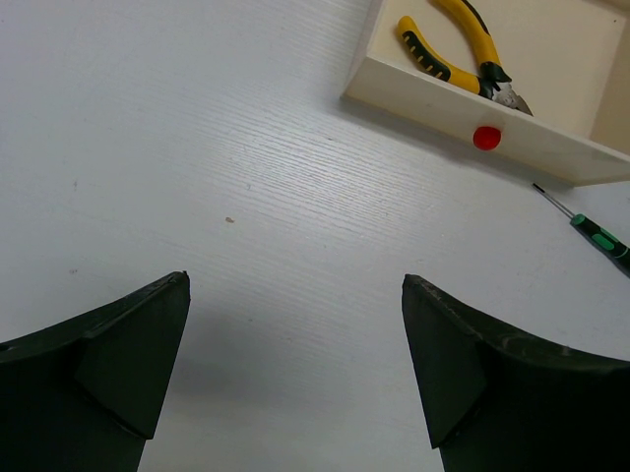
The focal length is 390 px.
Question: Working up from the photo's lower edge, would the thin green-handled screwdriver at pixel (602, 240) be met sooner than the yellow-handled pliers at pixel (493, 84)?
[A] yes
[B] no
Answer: [A]

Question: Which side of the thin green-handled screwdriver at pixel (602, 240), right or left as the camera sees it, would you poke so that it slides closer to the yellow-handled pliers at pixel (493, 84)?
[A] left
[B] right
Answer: [B]

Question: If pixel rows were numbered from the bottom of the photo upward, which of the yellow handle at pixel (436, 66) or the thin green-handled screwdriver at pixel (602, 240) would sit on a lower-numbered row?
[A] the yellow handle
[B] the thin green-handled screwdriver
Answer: [B]

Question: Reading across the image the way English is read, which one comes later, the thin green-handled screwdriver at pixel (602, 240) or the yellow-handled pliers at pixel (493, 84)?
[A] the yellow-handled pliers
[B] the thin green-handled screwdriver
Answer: [B]

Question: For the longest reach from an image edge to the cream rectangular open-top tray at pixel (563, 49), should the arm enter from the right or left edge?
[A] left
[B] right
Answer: [A]

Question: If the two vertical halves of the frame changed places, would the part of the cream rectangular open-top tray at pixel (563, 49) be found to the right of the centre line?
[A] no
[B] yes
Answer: [A]

